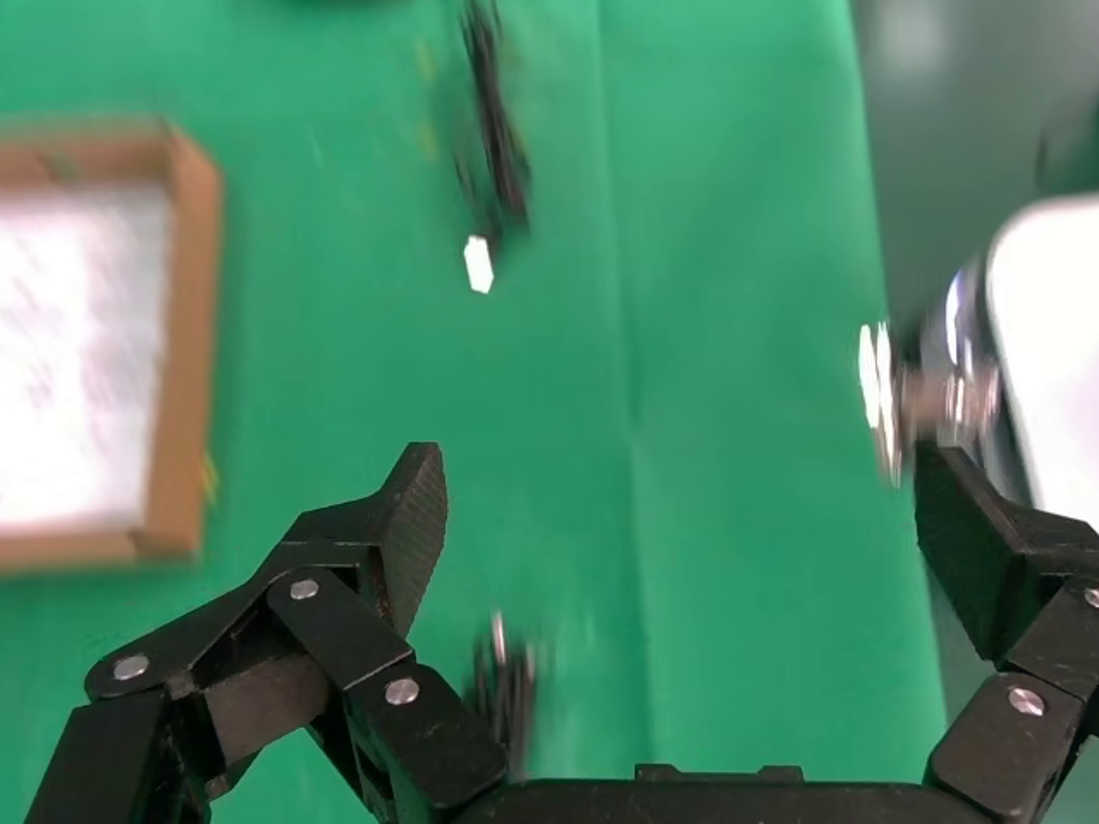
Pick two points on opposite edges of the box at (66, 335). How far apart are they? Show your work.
Real size ~ 24.9 cm
Edge pixels: (66, 131), (66, 565)
Size in pixels = 565 - 131 = 434 px
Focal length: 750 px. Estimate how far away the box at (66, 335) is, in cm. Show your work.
Depth = focal length * real size / size in pixels = 750 * 24.9 / 434 = 43.0 cm
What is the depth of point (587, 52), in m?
0.47
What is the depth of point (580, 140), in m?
0.46
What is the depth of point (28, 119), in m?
0.48
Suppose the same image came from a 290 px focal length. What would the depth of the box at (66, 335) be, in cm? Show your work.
Depth = focal length * real size / size in pixels = 290 * 24.9 / 434 = 16.6 cm
